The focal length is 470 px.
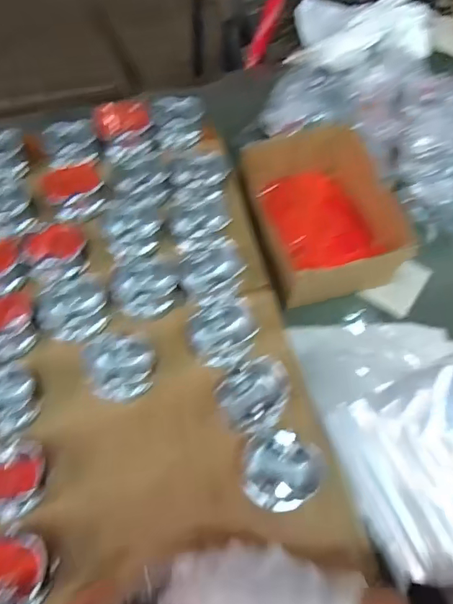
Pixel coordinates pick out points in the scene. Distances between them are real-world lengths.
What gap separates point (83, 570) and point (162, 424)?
142 mm

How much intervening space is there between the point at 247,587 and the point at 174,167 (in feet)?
1.502

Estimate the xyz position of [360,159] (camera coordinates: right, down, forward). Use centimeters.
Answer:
(17.6, -18.8, 63.2)

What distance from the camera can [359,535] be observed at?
47.3 centimetres

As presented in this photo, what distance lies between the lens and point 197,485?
45.1cm

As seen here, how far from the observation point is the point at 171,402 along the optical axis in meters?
0.479

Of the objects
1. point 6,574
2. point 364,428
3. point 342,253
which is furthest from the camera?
point 342,253

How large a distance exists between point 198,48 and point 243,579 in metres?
1.383

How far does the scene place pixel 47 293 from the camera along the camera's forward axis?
0.491 metres

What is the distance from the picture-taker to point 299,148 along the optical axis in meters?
0.658

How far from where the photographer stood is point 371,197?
0.639 m

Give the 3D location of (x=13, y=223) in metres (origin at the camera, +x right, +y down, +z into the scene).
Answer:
(-0.250, -0.092, 0.545)

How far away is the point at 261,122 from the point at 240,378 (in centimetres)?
41.5

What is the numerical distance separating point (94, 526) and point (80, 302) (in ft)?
0.752

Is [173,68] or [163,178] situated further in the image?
[173,68]

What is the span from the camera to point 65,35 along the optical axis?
1776mm

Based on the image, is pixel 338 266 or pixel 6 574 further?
pixel 338 266

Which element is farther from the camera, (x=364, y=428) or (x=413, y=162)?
(x=413, y=162)

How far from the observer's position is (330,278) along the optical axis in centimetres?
53.9

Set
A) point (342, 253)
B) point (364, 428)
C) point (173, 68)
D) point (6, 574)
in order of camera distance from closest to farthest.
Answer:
point (6, 574)
point (364, 428)
point (342, 253)
point (173, 68)

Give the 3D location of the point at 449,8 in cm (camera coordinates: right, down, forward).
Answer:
(40.7, -53.6, 88.6)

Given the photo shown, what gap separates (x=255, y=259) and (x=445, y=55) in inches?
20.76

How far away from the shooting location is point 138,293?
0.507 meters
